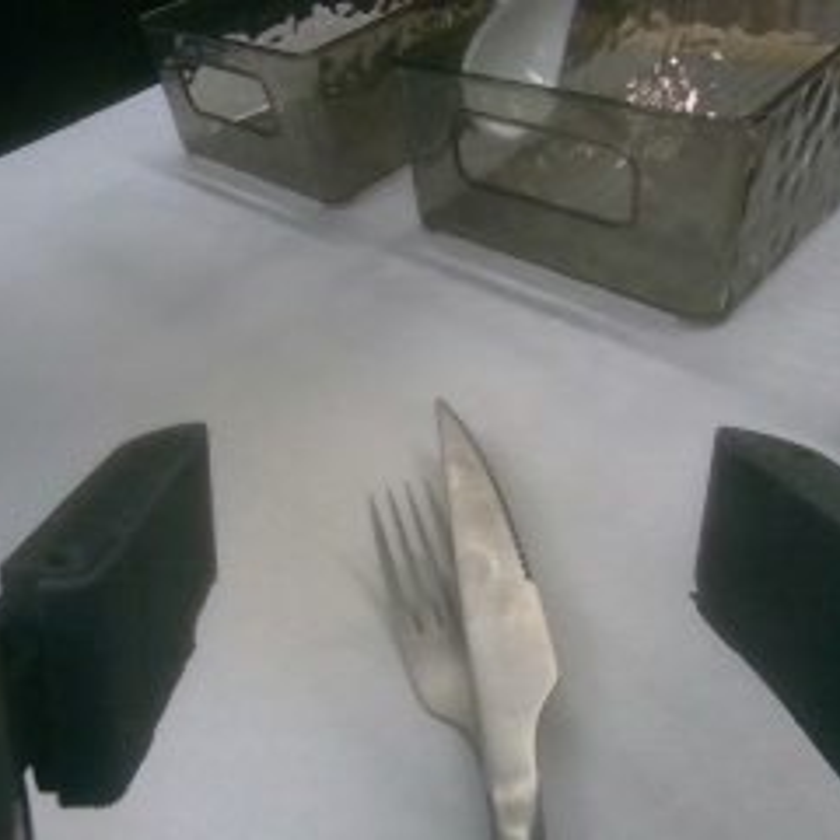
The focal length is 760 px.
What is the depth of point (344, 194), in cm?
38.4
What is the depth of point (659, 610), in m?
0.20
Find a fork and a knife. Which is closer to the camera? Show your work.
Fork: at (421, 586), depth ≈ 21.6 cm
Knife: at (509, 645), depth ≈ 18.1 cm
Depths: 18.1 < 21.6
Closer to the camera: knife
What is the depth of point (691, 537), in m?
0.21
